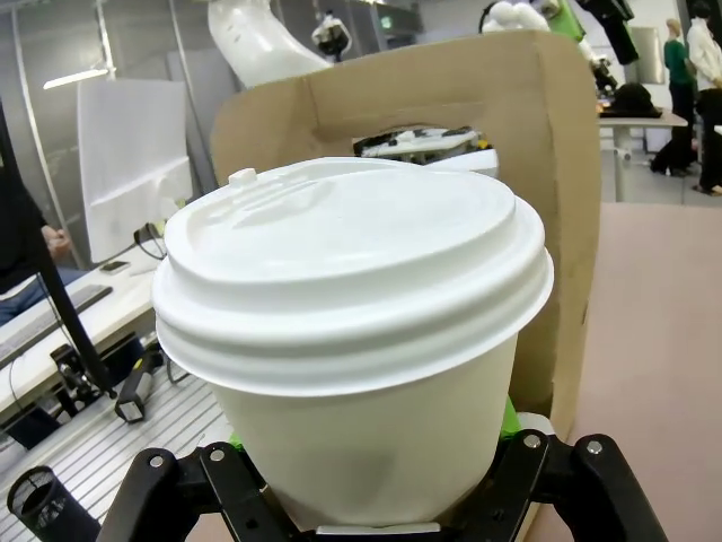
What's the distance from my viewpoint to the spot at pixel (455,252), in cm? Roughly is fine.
Somewhere near 6 centimeters.
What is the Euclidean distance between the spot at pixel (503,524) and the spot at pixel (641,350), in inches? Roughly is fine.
About 11 inches.
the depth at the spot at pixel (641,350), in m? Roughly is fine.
Maybe 0.28 meters.
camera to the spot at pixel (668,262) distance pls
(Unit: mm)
It's about 380 millimeters away.
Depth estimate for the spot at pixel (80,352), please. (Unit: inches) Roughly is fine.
Close to 17 inches.
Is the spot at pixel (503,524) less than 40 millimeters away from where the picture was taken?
no
